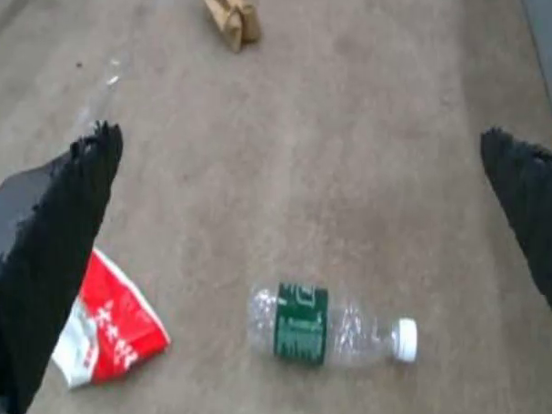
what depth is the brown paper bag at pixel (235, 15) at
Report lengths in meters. 0.812
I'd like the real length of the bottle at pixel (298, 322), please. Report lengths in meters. 0.176
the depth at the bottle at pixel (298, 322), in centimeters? 45.4
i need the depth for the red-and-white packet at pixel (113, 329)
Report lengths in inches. 19.7
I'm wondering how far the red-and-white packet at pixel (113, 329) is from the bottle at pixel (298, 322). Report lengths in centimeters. 21.3
